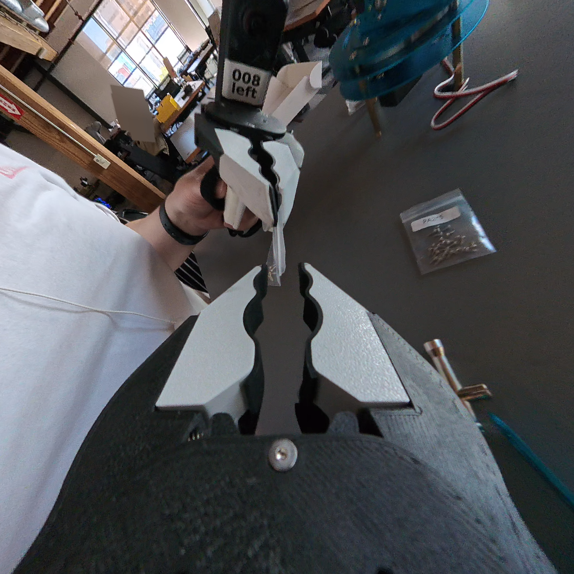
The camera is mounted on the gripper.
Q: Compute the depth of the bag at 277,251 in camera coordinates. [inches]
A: 5.8 inches
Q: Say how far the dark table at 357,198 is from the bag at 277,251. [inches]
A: 5.1 inches
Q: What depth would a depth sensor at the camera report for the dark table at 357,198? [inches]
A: 9.2 inches
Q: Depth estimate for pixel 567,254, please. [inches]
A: 5.0 inches
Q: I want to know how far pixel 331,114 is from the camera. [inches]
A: 13.1 inches
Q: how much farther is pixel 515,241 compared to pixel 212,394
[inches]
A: 3.1 inches
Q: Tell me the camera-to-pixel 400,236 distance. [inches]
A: 7.4 inches
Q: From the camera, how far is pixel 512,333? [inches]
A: 5.0 inches
